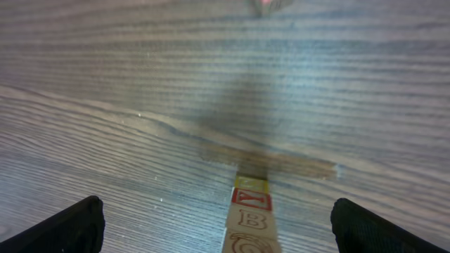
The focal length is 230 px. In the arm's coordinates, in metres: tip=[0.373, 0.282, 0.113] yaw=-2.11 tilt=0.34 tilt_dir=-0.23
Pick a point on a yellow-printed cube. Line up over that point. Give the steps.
Yellow-printed cube: at (246, 183)
Going straight down, the gripper lands at: (237, 149)
Error right in the image ≈ 0.008 m
Error up in the image ≈ -0.028 m
Image right, in the arm's axes = (cos(yaw), sin(yaw)) = (cos(-2.11), sin(-2.11)) = (-0.513, -0.858)
Image up, in the arm's axes = (-sin(yaw), cos(yaw)) = (0.858, -0.513)
Move = error right * image right + error up * image up = 0.008 * (-0.513, -0.858) + (-0.028) * (0.858, -0.513) = (-0.028, 0.007) m
New position = tip + move = (0.373, 0.282) + (-0.028, 0.007) = (0.345, 0.289) m
Length of the move = sqrt((-0.028)^2 + 0.007^2) = 0.029 m
Lined up before the move (within 0.02 m)? 0.029 >= 0.02, so no
